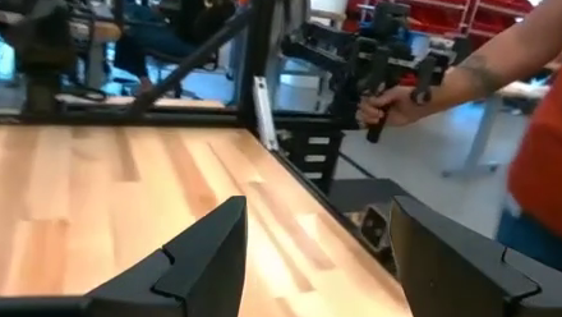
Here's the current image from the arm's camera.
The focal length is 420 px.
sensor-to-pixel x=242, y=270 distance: 3.8 inches
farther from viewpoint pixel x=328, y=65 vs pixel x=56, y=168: Pixel x=328, y=65
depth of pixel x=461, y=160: 143.9 inches
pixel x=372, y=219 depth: 19.2 inches
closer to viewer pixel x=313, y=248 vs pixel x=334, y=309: Pixel x=334, y=309
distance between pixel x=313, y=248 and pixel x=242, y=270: 15.6 inches
